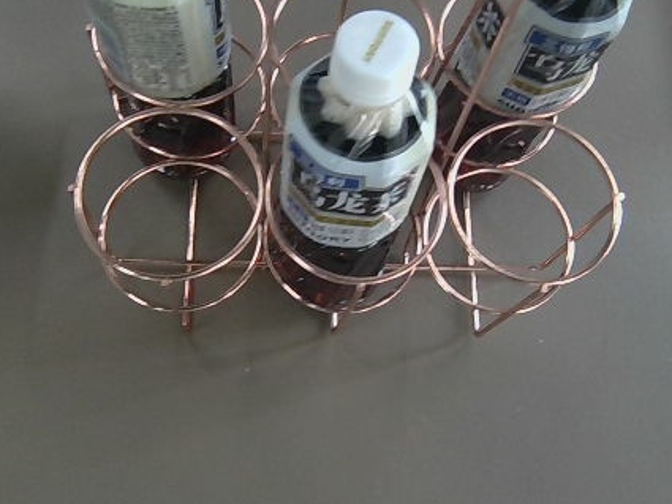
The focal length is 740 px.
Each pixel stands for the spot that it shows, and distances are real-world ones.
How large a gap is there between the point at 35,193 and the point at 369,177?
0.810ft

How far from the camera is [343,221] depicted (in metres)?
0.339

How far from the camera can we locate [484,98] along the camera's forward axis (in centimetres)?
40.6

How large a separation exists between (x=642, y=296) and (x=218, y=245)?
27.5 centimetres

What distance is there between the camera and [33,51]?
0.481 metres

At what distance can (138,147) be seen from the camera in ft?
1.467

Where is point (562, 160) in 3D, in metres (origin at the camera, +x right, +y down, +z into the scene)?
(0.154, -0.062, 0.503)

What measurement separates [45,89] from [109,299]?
0.148m

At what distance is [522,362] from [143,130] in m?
0.267

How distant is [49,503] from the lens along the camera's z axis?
39.9cm

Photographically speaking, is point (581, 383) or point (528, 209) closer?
point (581, 383)

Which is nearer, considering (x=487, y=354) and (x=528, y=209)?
(x=487, y=354)

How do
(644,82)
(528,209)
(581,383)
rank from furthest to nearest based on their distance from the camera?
(644,82), (528,209), (581,383)

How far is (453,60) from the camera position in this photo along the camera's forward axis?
0.415 meters

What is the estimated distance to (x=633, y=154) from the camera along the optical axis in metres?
0.511

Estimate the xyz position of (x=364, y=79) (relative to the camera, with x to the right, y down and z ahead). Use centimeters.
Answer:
(1.1, -6.5, 27.7)

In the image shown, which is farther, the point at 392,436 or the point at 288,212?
the point at 392,436

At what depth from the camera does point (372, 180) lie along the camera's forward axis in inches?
12.11

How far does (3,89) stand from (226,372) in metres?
0.233

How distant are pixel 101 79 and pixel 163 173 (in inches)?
3.18

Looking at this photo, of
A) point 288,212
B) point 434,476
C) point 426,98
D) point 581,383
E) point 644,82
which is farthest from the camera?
point 644,82

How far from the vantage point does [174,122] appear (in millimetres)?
408

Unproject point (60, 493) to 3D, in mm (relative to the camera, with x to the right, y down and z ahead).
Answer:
(-151, 133, 401)
